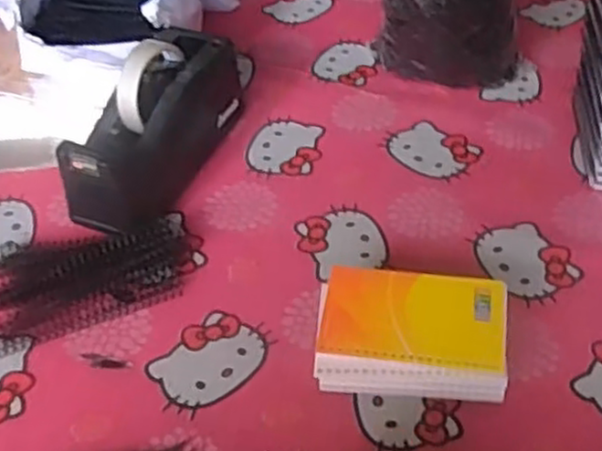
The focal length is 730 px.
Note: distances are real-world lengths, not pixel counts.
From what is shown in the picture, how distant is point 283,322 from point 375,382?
109 mm

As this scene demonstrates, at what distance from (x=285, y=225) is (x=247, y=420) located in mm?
197

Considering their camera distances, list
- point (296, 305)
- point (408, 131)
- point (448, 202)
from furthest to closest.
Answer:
point (408, 131) > point (448, 202) > point (296, 305)

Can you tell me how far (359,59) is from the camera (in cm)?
83.8

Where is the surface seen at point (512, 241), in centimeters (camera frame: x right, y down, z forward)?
(18.5, 1.4, 62.5)

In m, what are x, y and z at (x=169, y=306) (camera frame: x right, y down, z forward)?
(-0.108, 0.067, 0.613)

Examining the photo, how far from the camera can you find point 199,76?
2.243ft

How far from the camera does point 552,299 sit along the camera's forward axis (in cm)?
58.1

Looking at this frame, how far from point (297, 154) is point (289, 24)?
0.255 metres

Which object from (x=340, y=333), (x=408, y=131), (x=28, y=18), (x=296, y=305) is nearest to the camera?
(x=340, y=333)

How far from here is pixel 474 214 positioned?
65.4 cm

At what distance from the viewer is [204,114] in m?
0.703

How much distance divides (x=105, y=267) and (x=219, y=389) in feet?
0.514

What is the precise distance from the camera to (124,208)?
63.8 cm

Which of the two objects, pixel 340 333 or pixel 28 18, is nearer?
pixel 340 333

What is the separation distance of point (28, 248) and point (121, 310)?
0.394 ft

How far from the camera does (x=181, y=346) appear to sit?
0.585 metres

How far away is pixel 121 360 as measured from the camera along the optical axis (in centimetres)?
58.0

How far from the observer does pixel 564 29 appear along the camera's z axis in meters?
0.843

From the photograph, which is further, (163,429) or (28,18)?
(28,18)

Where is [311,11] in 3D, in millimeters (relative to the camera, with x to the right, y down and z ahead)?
(13, -275, 927)

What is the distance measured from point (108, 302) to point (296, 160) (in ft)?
0.751

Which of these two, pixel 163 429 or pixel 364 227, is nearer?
pixel 163 429
